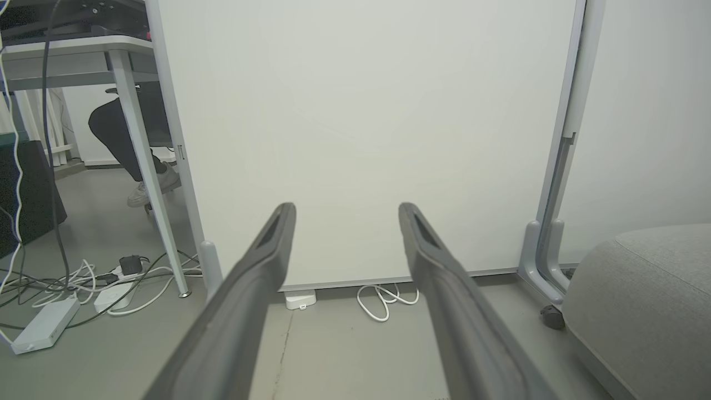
### How far back from the lens is the spot at pixel (323, 323)?
77.4 centimetres

### What depth would a depth sensor at the camera report for the spot at pixel (186, 176)?
68.2 centimetres

### So how far away from us is the spot at pixel (638, 306) in this picture?
43.0 centimetres

### Taking depth into account, what's the distance between the spot at pixel (76, 172) and the spot at pixel (323, 323)?
351.4 centimetres

### how far is the spot at pixel (336, 74) from the spot at pixel (638, 306) in real life
72.7 centimetres

